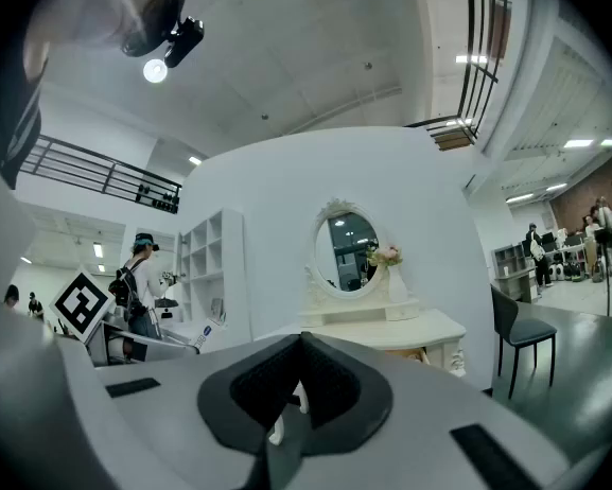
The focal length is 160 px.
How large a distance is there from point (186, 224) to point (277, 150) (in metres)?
1.967

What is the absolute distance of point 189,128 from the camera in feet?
11.777

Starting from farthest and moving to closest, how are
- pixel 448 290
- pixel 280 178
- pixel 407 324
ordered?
pixel 280 178 → pixel 448 290 → pixel 407 324

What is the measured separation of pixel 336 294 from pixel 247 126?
540.9 centimetres

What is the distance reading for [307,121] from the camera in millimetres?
4371

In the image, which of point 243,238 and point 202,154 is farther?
point 202,154

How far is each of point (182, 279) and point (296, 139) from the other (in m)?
2.093

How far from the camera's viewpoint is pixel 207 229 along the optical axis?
1569 millimetres

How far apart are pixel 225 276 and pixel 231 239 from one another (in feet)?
1.219

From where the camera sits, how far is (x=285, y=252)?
4.266 ft

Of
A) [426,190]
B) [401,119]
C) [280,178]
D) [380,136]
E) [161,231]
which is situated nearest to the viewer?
[426,190]

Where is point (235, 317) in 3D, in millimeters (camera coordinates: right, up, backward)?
(-614, -634, -1255)

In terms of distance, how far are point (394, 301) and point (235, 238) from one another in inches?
56.24

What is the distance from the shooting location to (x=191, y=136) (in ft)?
12.146

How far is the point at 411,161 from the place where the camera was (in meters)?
0.986

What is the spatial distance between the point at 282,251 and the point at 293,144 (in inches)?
44.49

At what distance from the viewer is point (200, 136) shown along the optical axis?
3.911 m

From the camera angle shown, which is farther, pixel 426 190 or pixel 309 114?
pixel 309 114

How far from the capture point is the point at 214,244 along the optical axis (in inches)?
57.98

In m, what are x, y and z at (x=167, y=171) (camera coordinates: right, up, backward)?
(-4.067, 2.248, -3.624)

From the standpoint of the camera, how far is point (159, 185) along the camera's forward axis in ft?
10.250

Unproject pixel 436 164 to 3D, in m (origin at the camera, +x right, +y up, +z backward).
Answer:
(0.921, 0.577, -0.901)

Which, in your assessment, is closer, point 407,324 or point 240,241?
point 407,324
